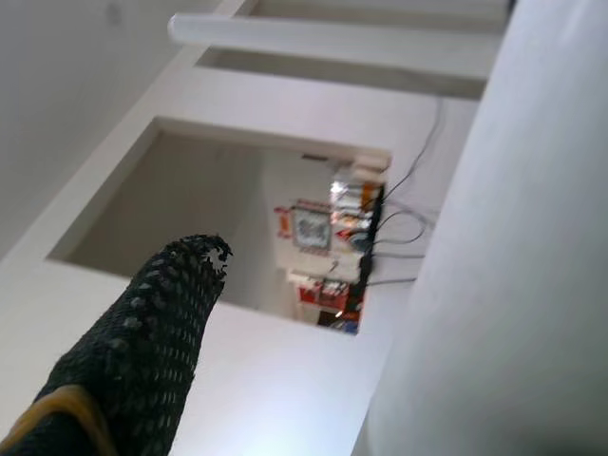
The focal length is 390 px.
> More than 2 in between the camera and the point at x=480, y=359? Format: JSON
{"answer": true}
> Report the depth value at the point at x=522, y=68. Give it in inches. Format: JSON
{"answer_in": 3.3}
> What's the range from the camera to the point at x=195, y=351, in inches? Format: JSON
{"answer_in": 3.0}
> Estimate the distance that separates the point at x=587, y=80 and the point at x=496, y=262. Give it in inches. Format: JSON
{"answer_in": 1.7}
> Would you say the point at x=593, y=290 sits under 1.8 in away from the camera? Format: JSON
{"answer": false}
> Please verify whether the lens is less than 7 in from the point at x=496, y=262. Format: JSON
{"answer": true}
